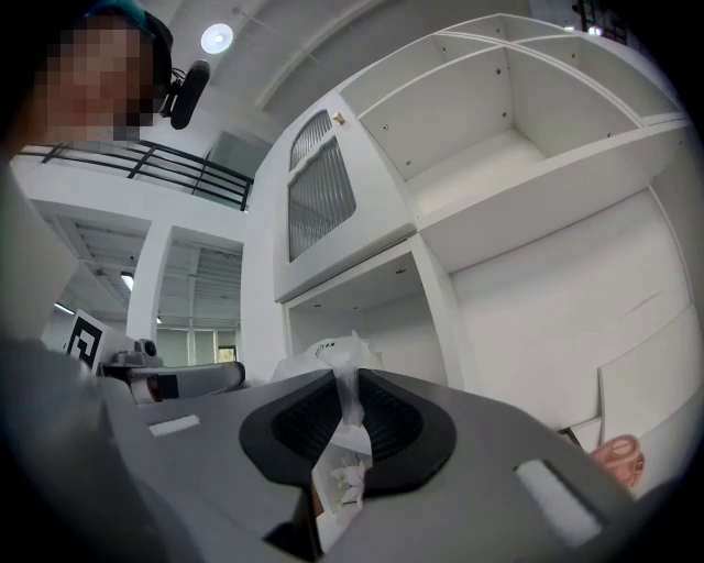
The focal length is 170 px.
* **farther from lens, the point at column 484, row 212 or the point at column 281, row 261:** point at column 281, row 261
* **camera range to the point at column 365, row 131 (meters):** 0.24
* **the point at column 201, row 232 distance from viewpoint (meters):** 1.28
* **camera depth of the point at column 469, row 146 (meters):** 0.33
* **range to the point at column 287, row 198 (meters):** 0.37
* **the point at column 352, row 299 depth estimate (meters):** 0.34
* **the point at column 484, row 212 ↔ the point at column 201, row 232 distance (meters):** 2.04
